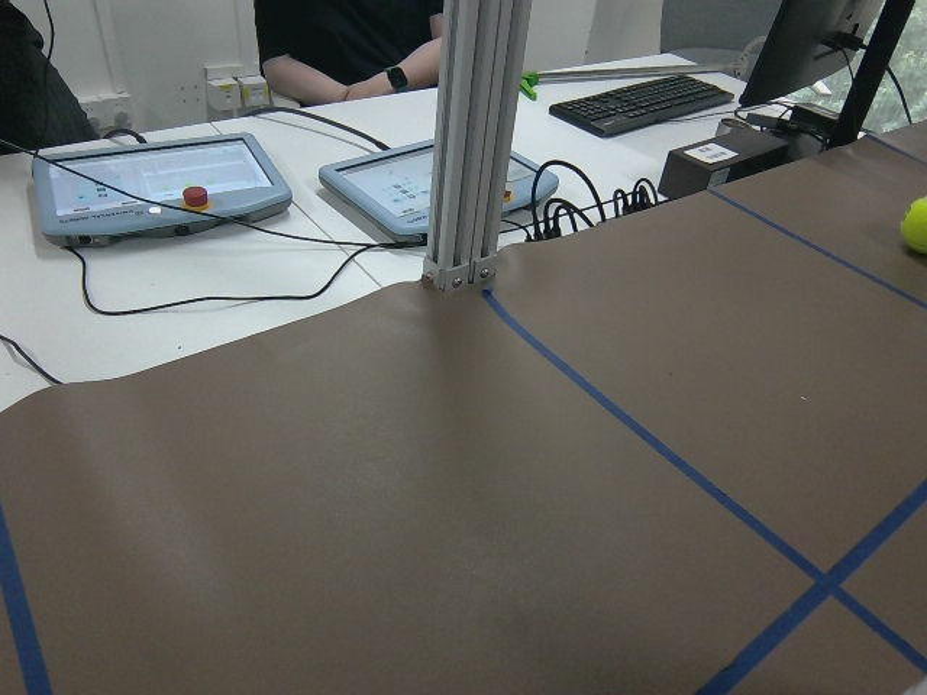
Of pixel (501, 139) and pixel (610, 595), pixel (501, 139) is higher.
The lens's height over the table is 35.7 centimeters.
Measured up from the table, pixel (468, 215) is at 7.6 centimeters.
